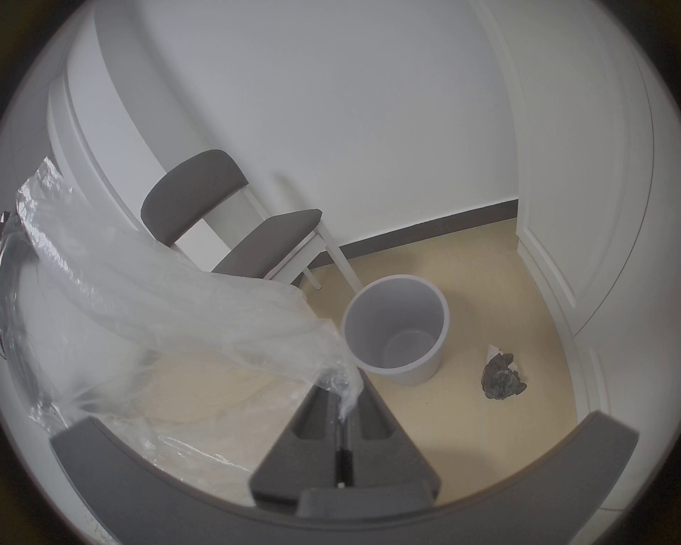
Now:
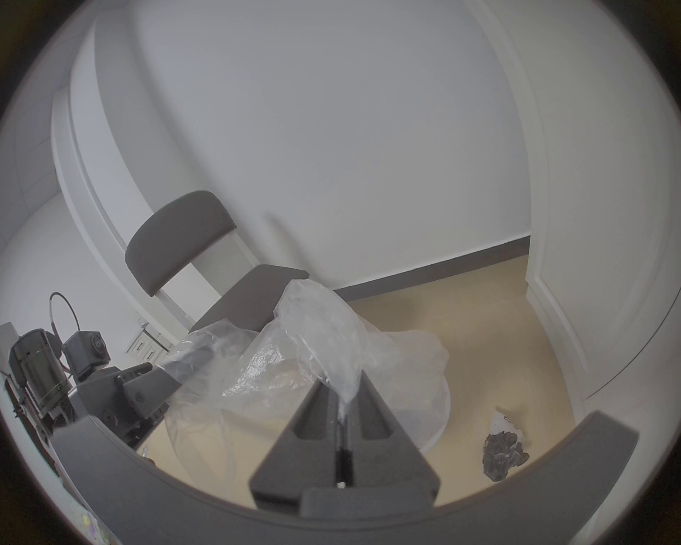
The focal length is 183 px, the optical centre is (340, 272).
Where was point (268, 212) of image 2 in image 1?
[276, 171]
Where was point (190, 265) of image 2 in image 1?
[202, 219]
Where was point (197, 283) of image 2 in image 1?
[206, 236]
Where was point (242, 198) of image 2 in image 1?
[251, 159]
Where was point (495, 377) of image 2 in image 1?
[489, 317]
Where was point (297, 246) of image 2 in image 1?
[303, 204]
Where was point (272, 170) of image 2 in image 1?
[282, 132]
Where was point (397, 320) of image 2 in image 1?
[398, 271]
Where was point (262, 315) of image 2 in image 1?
[282, 243]
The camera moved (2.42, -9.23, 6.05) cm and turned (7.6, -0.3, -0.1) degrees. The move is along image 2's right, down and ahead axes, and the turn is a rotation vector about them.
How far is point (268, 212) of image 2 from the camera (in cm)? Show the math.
Match in image 1: (276, 171)
Lens distortion: too large to triangulate
Depth by eye ≈ 71.1 cm
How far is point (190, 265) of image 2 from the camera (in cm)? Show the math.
Match in image 1: (202, 219)
Lens distortion: too large to triangulate
Depth by eye ≈ 58.7 cm
